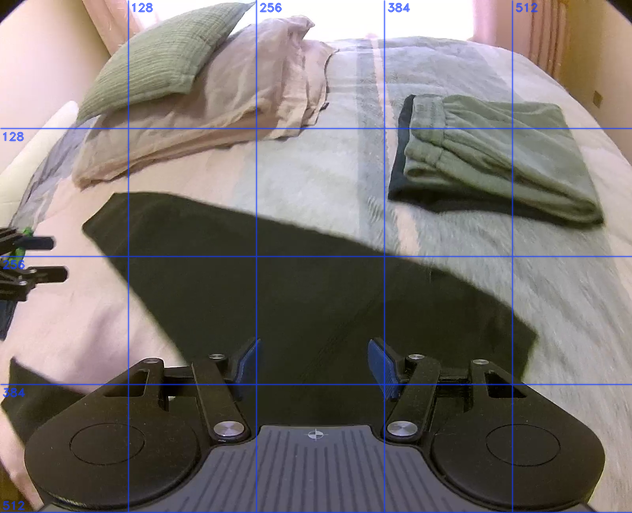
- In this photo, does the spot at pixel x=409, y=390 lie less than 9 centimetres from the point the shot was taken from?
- Yes
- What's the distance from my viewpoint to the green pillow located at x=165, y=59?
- ~43.9 centimetres
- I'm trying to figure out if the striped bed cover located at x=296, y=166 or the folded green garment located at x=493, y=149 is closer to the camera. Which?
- The folded green garment
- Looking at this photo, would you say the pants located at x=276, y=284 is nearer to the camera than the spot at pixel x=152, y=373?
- No
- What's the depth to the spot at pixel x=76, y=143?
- ~97.3 centimetres
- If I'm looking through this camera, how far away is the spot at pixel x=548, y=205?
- ~26.3 centimetres
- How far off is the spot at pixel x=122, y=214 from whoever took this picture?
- ~53.0 centimetres
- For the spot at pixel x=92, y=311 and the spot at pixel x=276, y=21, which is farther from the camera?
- The spot at pixel x=276, y=21
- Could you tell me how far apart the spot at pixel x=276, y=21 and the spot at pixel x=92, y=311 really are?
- ~72.3 centimetres
